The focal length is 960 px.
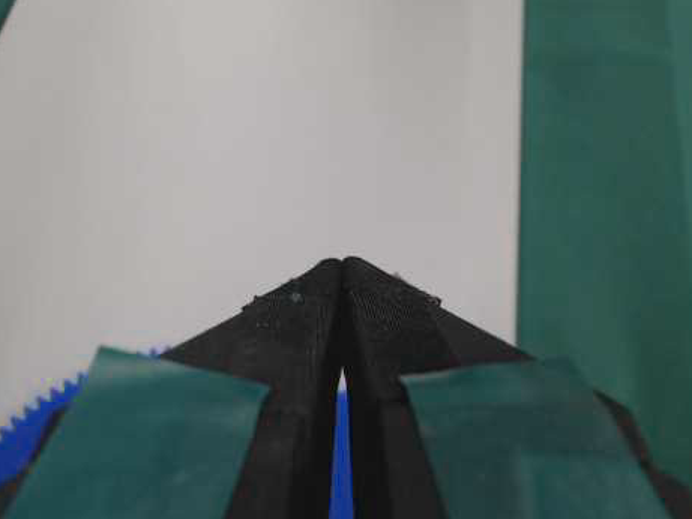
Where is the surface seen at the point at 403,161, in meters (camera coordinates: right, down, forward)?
(0.022, -0.038, 0.370)

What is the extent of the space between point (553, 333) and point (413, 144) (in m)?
0.094

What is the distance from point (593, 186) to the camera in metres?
0.369

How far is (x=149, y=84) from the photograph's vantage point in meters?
0.371

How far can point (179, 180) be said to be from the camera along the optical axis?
35.1 centimetres

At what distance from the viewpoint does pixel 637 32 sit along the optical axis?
16.61 inches

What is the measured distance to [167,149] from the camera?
1.175 ft

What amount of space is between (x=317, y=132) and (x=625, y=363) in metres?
0.143

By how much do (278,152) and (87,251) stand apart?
0.082 meters

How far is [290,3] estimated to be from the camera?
40.4cm

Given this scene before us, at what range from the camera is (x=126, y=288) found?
1.060ft

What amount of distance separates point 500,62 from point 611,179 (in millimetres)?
74

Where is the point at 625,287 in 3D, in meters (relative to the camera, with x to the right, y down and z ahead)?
(0.098, 0.010, 0.341)

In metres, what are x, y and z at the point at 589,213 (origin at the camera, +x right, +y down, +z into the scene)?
(0.091, -0.017, 0.360)

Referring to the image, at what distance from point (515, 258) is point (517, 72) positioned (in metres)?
0.097

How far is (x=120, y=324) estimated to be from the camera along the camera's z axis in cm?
31.5

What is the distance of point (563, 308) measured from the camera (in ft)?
1.106

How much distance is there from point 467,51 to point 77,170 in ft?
0.563
